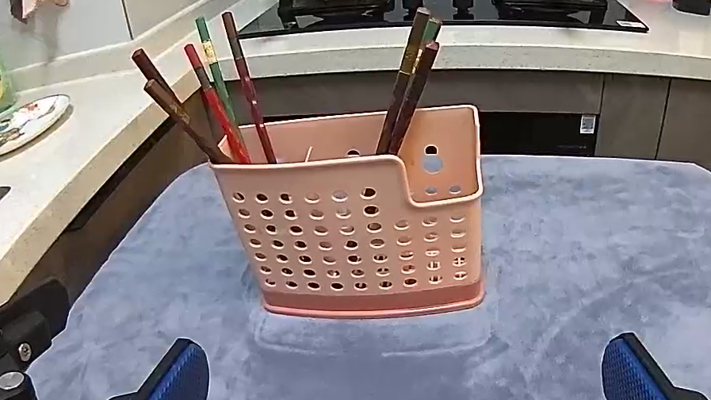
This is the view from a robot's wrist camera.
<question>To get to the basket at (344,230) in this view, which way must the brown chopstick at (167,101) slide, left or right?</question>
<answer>Right.</answer>
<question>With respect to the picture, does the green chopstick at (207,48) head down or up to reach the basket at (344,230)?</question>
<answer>Down.</answer>
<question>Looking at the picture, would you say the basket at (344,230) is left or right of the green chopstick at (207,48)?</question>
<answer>Right.</answer>
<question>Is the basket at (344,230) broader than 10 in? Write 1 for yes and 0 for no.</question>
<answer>0</answer>
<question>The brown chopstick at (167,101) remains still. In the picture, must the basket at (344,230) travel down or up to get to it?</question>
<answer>Up.</answer>
